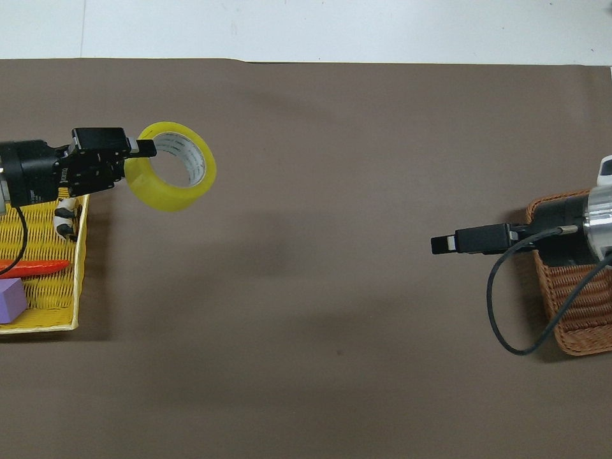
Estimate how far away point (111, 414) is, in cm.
82.4
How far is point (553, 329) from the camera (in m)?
0.83
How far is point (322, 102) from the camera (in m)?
0.92
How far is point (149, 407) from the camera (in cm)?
82.8
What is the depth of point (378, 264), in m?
0.88
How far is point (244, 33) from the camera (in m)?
0.94
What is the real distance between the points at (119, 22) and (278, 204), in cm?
52.5
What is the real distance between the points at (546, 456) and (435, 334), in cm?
30.1
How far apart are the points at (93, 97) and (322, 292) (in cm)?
62.7
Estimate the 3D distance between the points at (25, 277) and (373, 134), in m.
0.75
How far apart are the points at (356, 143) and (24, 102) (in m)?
0.70
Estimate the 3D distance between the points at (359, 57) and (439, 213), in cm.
37.4
